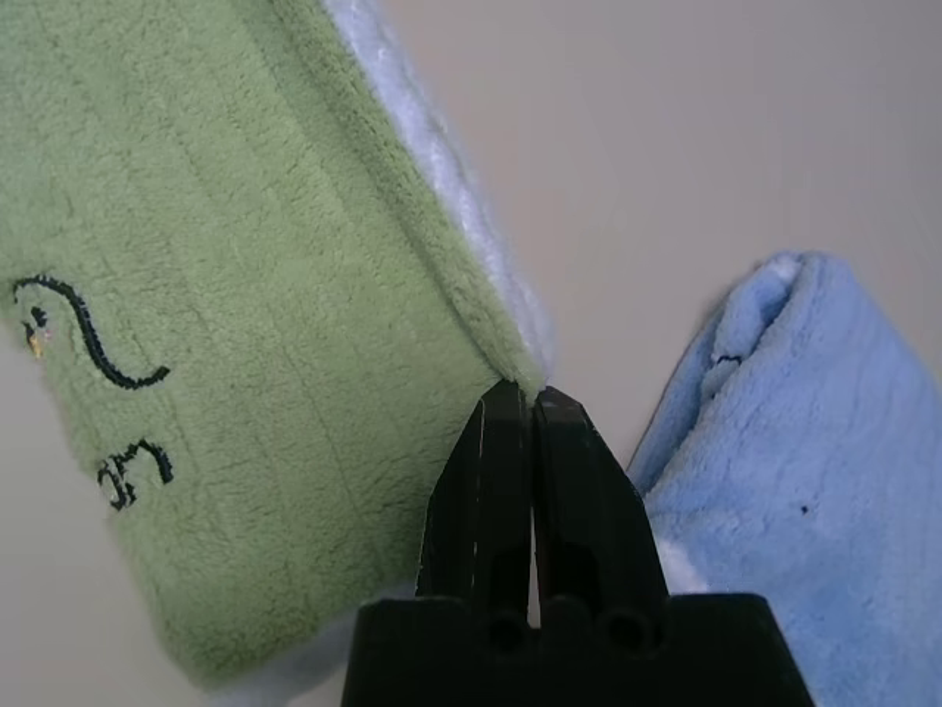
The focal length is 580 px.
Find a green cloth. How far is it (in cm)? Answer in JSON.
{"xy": [280, 339], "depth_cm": 13.3}
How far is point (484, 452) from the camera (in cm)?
10.1
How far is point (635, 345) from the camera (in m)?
0.211
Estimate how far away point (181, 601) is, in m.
0.120
